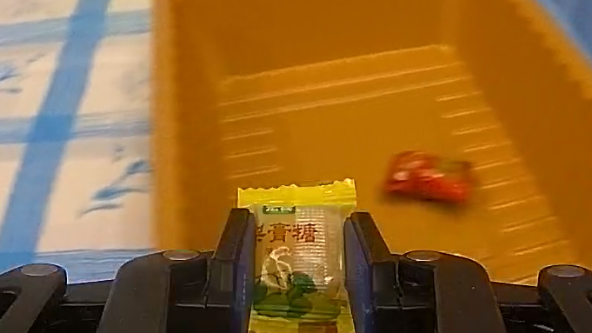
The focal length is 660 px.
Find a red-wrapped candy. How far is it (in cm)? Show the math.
Position in the image: (414, 175)
Endpoints: (388, 169), (473, 183)
Apparent size = √((473 - 388)² + (183 - 169)²) = 86 px
Real size ≈ 4.4 cm
Depth = focal length · real size / apparent size = 660 · 4.4 / 86 = 33.8 cm
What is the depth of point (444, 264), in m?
0.10
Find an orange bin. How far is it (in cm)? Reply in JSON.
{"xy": [312, 69], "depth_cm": 41.9}
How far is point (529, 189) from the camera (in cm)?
32.5
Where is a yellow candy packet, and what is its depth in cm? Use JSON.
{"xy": [298, 289], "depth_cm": 12.8}
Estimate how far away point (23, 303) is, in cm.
7.9
